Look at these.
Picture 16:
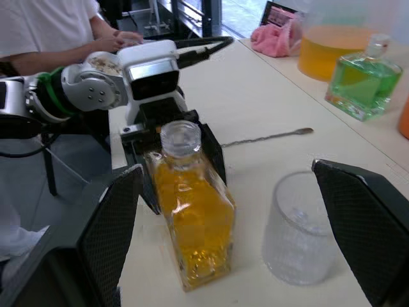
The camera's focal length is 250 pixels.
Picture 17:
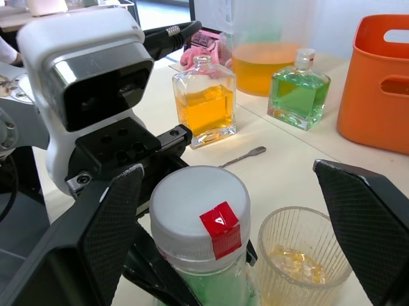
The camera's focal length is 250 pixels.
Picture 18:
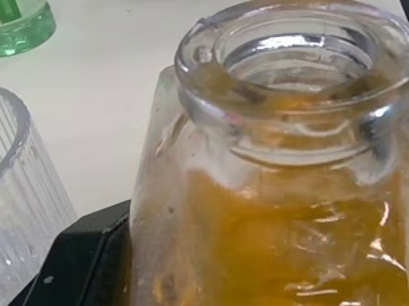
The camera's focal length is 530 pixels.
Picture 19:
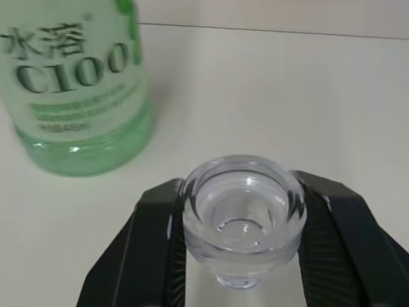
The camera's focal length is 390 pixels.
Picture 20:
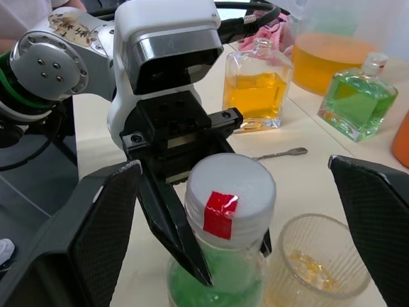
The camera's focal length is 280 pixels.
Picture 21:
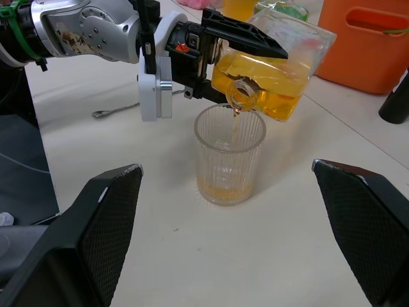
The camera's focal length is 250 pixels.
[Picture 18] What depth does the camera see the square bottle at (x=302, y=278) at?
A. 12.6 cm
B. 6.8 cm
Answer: B
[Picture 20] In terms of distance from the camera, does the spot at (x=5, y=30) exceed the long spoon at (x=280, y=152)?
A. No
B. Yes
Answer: B
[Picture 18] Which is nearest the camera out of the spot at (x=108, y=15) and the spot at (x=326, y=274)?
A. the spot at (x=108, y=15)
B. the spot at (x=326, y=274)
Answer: B
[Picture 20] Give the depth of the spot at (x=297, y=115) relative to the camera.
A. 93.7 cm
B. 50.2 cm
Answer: B
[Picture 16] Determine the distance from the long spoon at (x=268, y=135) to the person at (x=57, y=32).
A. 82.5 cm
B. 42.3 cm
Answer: A
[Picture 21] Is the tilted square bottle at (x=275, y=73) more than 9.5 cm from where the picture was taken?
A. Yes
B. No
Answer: A
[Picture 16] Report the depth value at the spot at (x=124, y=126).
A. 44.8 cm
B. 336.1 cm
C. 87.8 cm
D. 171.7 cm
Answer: A
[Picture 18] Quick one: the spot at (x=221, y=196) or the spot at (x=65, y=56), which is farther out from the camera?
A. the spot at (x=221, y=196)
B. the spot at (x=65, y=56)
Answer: B
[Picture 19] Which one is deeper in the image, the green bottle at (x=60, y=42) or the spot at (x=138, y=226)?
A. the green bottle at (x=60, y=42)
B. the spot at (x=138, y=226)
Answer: A
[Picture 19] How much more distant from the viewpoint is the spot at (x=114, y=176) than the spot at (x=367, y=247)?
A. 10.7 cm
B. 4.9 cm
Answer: A
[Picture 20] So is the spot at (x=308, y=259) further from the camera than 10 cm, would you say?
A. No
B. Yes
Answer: B
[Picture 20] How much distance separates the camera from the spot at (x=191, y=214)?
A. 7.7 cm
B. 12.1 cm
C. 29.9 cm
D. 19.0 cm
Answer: B
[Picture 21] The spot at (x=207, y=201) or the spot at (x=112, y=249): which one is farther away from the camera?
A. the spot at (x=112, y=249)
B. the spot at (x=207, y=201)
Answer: B
